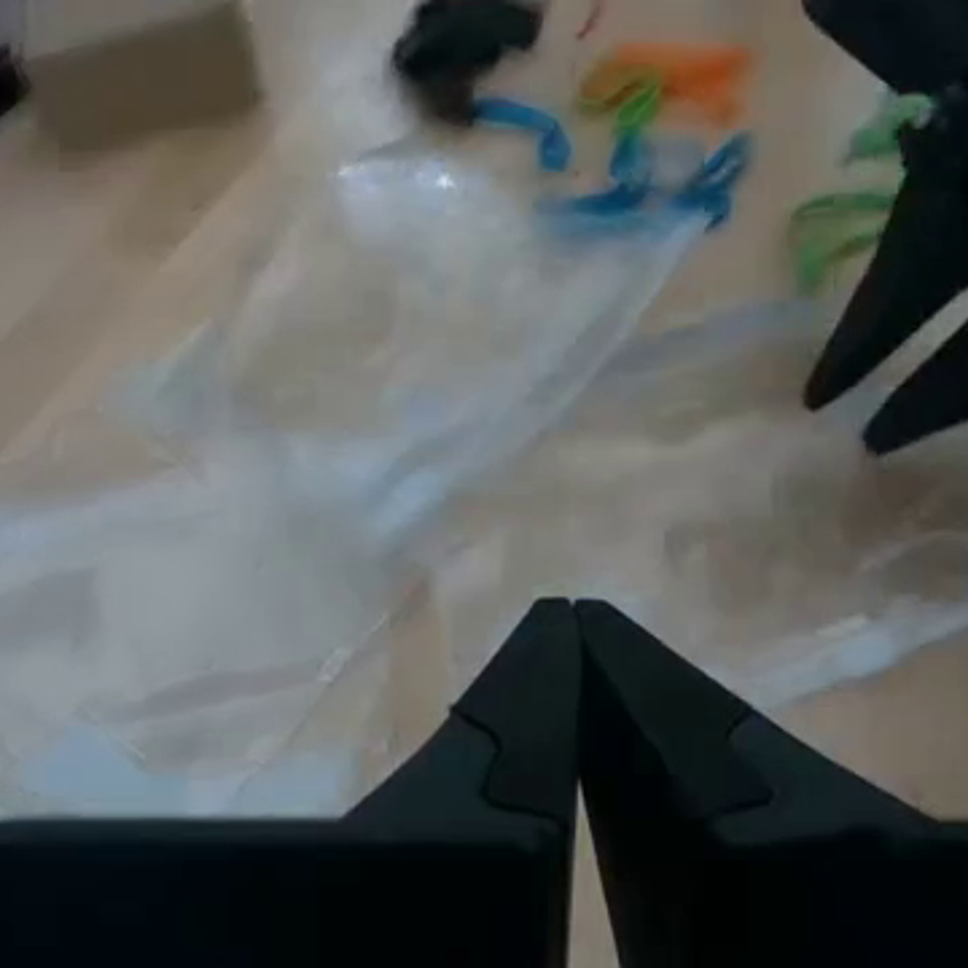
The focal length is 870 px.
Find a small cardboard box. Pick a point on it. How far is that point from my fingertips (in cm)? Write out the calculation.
Where the fingertips would meet: at (575, 644), depth ≈ 11.0 cm
Small cardboard box: at (141, 65), depth ≈ 41.4 cm
Ahead = object depth - fingertip depth = 41.4 - 11.0 = 30.4 cm
Right of the fingertips ≈ -18.0 cm
Down from the fingertips ≈ -22.3 cm
Distance = √(ahead² + right² + down²) = √(30.4² + (-18.0)² + (-22.3)²) = 41.8 cm
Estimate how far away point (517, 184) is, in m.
0.383
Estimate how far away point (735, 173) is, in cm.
37.2
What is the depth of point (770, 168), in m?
0.374
